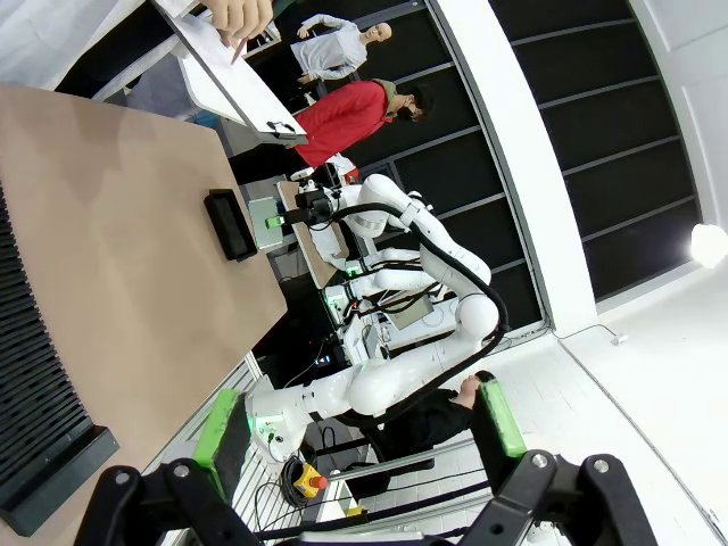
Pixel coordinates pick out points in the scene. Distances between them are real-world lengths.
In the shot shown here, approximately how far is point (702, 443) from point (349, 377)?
312.7 centimetres

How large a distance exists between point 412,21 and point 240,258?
4.61m

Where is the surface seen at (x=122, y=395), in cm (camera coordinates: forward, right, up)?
(48.9, -33.5, -16.1)

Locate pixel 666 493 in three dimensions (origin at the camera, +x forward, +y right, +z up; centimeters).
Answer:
(208.8, 216.4, -153.4)

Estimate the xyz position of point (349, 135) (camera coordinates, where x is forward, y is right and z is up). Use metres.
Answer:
(2.246, -0.081, 0.812)

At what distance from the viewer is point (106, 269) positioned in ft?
1.78

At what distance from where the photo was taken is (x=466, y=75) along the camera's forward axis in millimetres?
4311

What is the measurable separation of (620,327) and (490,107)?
10.097 feet

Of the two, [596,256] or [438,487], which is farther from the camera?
[596,256]

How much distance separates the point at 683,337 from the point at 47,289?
16.495 ft

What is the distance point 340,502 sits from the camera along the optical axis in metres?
1.27

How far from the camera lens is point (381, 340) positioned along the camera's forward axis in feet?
9.87

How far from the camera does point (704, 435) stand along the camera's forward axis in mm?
2310

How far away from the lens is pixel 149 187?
722mm

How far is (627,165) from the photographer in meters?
4.46

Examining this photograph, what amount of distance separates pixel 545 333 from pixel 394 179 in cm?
284.6

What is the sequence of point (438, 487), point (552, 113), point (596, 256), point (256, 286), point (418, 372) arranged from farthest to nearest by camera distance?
point (596, 256) → point (552, 113) → point (438, 487) → point (256, 286) → point (418, 372)

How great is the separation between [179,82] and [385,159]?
3822 mm

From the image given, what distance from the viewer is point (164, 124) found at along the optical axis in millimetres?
833

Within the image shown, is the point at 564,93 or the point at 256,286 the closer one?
the point at 256,286

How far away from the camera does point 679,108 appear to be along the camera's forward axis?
4.00 m

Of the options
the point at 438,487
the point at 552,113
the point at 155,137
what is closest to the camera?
the point at 155,137

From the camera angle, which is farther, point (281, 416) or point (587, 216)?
point (587, 216)
